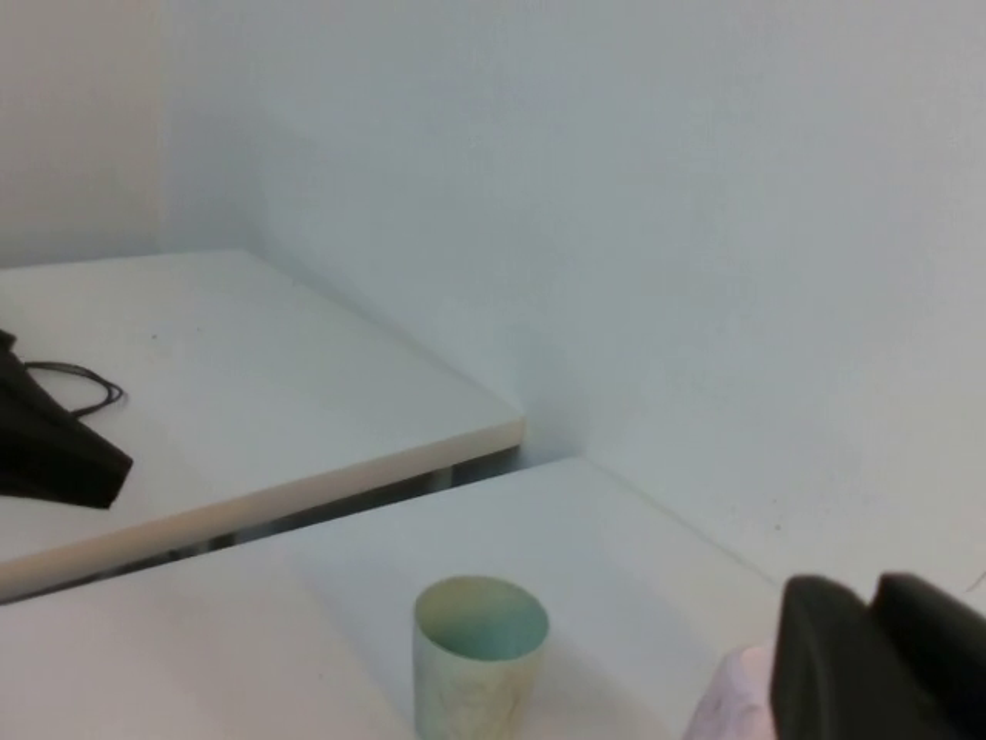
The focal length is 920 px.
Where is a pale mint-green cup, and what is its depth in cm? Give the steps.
Position in the image: (481, 628)
Edge pixels: (413, 658), (539, 658)
Size in pixels = 539 - 413 = 126 px
Physical size ≈ 7.1 cm
Distance = focal length × physical size / size in pixels = 920 × 7.1 / 126 = 51.8 cm
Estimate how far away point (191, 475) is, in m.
0.777
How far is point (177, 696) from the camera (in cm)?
56.5
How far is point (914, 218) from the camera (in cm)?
61.7
